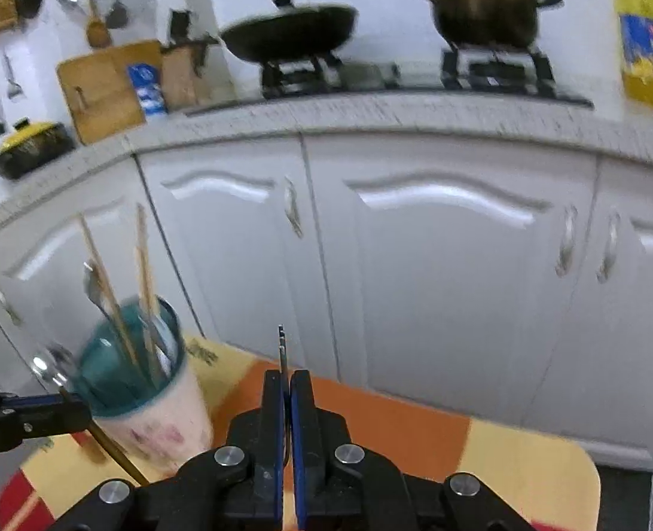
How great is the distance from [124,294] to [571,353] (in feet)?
3.150

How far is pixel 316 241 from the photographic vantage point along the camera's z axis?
669 millimetres

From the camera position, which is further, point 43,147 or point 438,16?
point 43,147

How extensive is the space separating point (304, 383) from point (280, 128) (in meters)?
0.508

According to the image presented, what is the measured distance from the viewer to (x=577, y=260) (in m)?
0.453

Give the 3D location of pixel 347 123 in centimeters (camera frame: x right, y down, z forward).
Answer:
(3.4, -20.0, 49.4)

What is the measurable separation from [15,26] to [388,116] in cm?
126.6

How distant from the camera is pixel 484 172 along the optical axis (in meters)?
0.465

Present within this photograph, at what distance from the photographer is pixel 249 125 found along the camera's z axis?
565mm

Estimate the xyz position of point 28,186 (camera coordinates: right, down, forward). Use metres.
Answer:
(-0.552, -0.163, 0.517)

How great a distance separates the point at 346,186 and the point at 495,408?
0.537 metres

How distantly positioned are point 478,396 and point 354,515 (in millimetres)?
725

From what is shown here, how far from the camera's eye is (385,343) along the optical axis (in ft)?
2.386

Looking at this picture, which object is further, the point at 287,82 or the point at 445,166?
the point at 287,82

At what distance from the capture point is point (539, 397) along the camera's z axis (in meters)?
0.607

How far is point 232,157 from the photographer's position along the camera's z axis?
2.113 feet

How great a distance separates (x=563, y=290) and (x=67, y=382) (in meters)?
0.649

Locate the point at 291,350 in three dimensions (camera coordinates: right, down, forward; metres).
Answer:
(-0.084, 0.208, 0.888)

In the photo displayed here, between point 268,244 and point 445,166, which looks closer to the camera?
point 445,166

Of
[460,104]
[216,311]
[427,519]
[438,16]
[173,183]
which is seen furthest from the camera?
[216,311]

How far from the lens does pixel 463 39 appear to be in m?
0.578

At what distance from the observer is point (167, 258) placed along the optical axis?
0.908 m

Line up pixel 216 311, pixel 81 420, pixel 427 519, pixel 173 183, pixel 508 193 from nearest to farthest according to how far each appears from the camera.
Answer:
pixel 427 519
pixel 81 420
pixel 508 193
pixel 173 183
pixel 216 311
